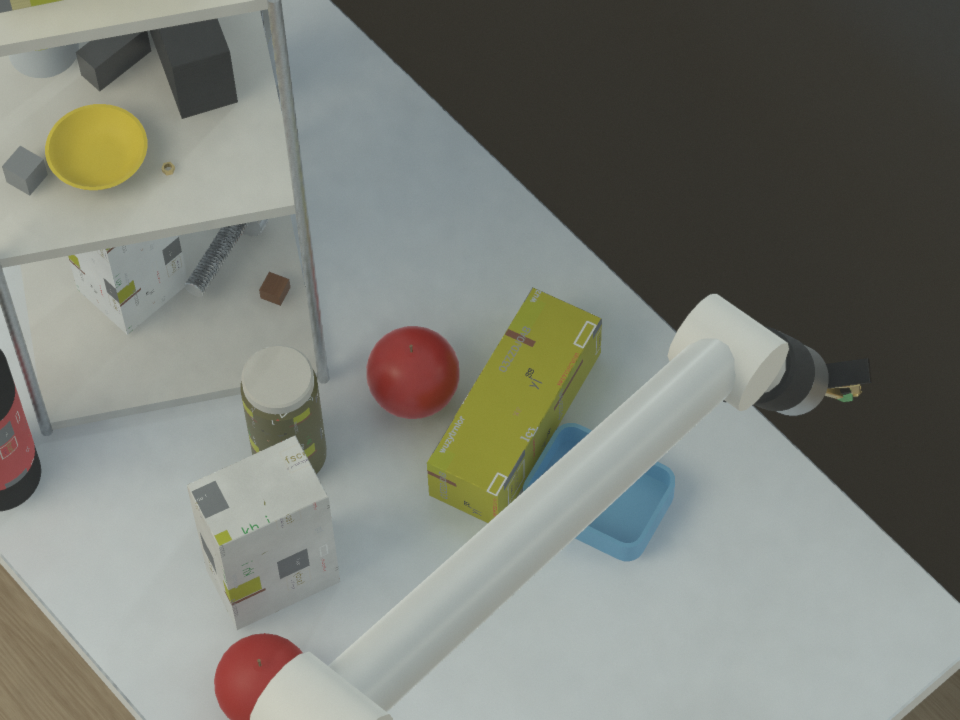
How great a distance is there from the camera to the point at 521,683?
249.0 centimetres

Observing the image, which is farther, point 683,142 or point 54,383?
point 683,142

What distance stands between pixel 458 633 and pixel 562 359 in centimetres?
74.1

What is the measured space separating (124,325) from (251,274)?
12.9 cm

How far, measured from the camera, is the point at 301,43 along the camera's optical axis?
2815 mm

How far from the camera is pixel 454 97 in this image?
3.37 meters

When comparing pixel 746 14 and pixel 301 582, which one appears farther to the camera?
pixel 746 14

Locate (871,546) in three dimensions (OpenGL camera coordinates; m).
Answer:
(0.343, -0.163, -2.548)

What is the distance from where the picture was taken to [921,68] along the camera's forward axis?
247.3 centimetres

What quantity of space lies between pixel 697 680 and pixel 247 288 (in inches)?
21.82

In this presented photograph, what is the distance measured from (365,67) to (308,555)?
0.56 m

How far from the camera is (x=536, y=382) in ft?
8.39

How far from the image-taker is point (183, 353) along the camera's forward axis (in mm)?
2636

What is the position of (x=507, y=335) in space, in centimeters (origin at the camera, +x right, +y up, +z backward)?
(2.4, 2.2, -258.0)

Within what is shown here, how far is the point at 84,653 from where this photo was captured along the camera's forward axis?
2515mm

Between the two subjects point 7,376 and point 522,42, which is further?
point 522,42

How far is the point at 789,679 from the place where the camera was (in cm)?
248.8
